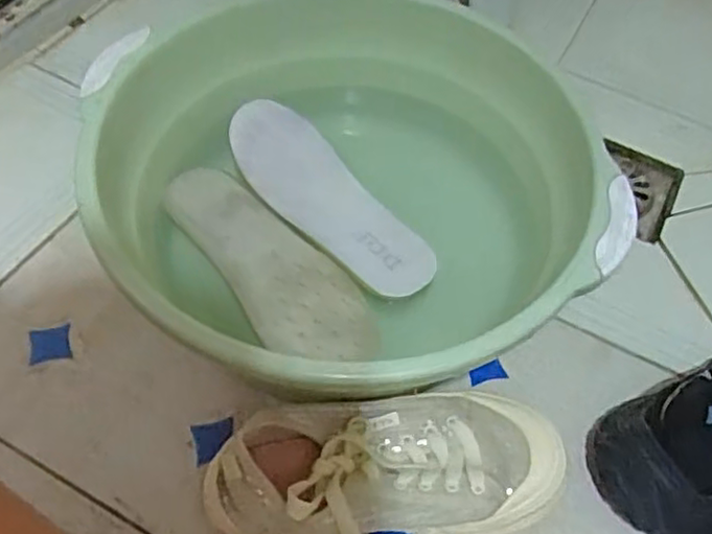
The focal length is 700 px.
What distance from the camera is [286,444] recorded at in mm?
503

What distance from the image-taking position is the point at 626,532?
0.497 m

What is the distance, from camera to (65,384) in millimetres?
546

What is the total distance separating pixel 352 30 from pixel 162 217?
0.228 metres

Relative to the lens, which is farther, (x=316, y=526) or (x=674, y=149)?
(x=674, y=149)

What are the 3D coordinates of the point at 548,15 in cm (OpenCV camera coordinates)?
(23.3, -30.5, 82.7)

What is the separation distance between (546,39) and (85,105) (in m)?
0.541

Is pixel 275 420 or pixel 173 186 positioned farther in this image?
pixel 173 186

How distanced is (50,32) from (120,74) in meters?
0.296

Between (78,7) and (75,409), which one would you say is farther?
(78,7)

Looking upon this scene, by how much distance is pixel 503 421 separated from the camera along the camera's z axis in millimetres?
487

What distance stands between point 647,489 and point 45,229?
51.7 cm

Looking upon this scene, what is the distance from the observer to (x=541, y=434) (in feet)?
1.596

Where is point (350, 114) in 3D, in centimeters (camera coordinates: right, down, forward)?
(-0.5, -14.7, 67.3)

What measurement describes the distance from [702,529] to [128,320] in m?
0.448

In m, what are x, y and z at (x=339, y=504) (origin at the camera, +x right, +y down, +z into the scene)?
(-0.010, 0.145, 0.442)

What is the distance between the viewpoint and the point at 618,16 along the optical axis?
2.704 feet

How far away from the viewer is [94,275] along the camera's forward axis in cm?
60.1

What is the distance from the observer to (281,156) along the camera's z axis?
595 mm

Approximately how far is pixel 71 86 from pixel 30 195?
14.3 centimetres

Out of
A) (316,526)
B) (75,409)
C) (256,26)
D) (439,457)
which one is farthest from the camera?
(256,26)

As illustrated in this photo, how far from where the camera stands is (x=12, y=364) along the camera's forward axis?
552 millimetres

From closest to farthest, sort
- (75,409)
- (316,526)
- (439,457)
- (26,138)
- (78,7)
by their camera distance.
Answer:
(316,526)
(439,457)
(75,409)
(26,138)
(78,7)
